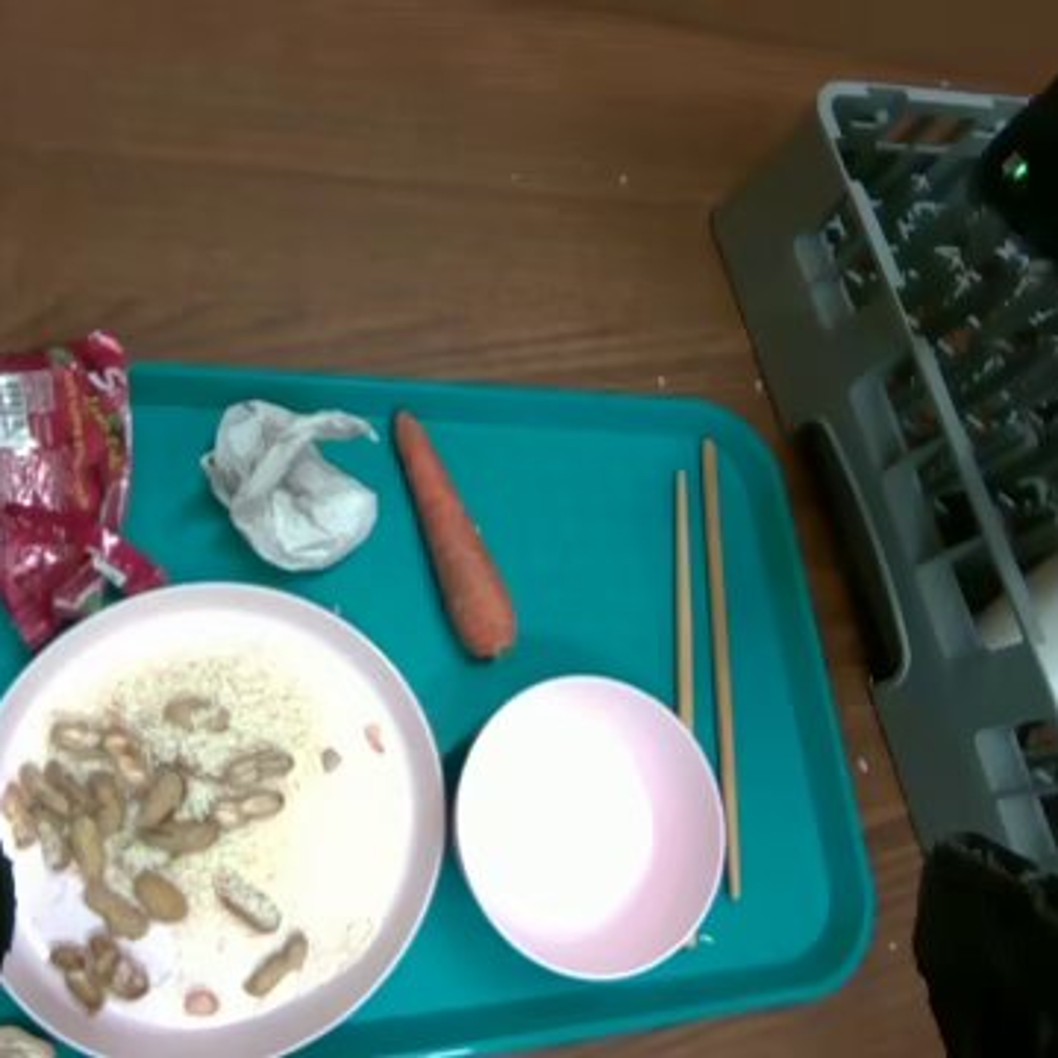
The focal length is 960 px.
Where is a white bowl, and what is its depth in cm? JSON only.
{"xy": [592, 818], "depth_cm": 43.1}
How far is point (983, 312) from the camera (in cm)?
53.2
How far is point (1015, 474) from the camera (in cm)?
53.0
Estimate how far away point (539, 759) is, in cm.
42.8
